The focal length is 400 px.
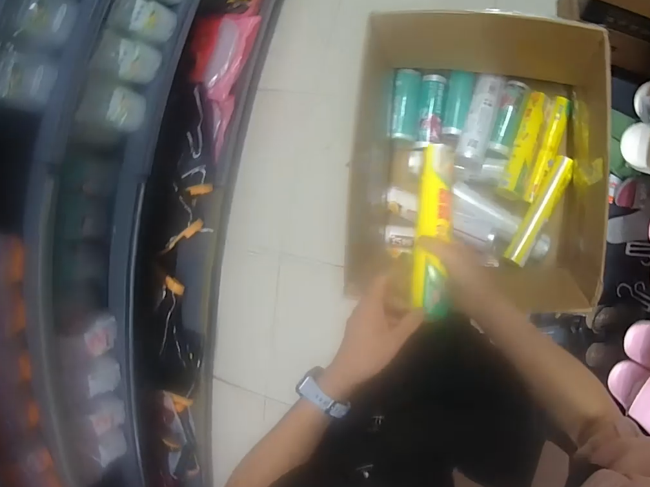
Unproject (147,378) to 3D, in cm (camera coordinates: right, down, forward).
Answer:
(-65.2, 46.7, 126.1)

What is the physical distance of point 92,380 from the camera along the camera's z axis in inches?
40.14

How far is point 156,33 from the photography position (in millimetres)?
931

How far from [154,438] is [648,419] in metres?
1.542

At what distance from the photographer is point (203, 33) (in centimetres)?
123.7

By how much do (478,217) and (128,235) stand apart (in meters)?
0.956

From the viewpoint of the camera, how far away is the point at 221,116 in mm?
1329

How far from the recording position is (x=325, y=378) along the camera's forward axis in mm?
411

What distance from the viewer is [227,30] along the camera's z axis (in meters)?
1.237

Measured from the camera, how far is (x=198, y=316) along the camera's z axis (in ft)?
4.756

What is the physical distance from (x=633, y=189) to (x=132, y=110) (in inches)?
57.38

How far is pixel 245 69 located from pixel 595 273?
1262 millimetres

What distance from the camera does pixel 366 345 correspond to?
0.421 metres

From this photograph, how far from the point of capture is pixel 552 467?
185 millimetres

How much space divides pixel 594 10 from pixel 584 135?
43.9cm

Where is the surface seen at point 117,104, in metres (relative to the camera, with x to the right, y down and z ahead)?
(-0.580, -0.362, 0.928)

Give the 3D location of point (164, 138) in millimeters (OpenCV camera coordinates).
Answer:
(-520, -321, 1159)
